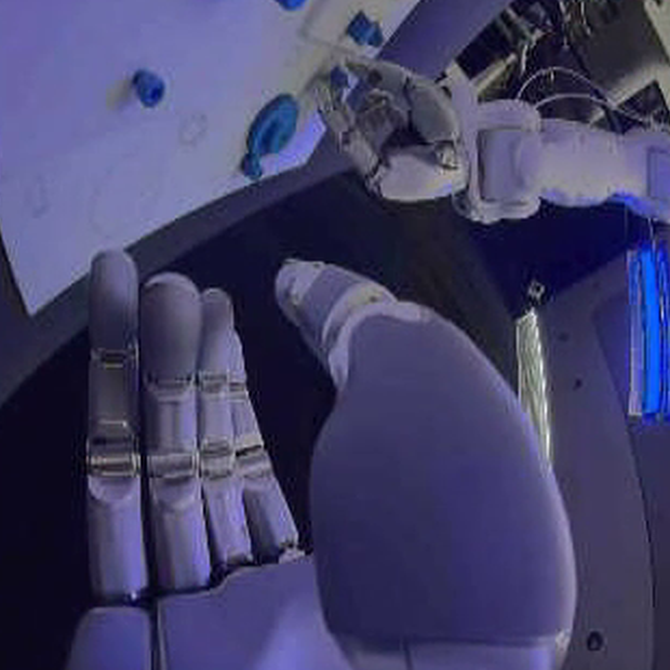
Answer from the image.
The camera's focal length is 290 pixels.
the point at x=240, y=119 z distance from camera	225 mm.
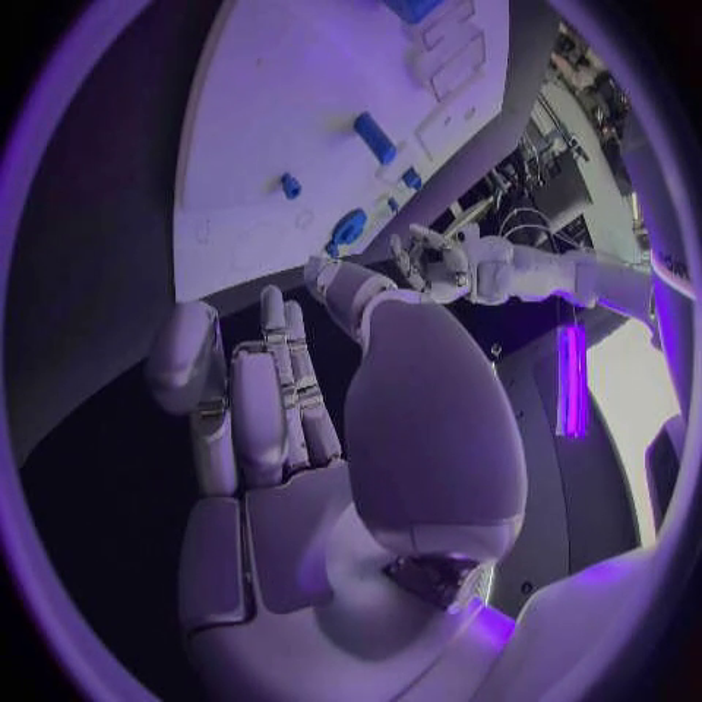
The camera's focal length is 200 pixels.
the point at x=208, y=173 z distance from camera	89 mm.
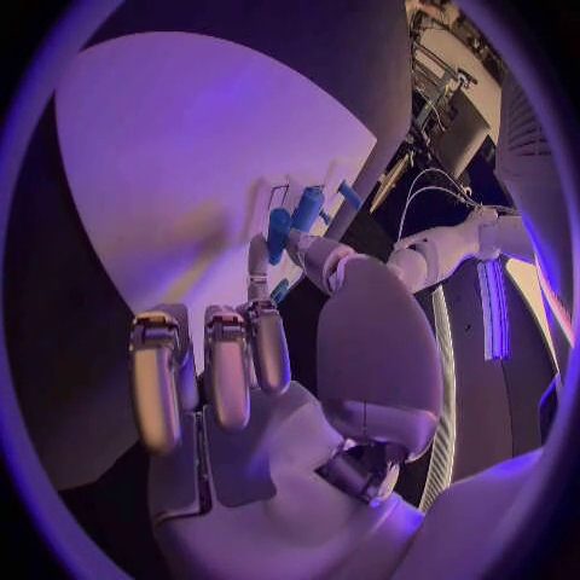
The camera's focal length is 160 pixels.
the point at x=157, y=235 z distance from camera	73 mm.
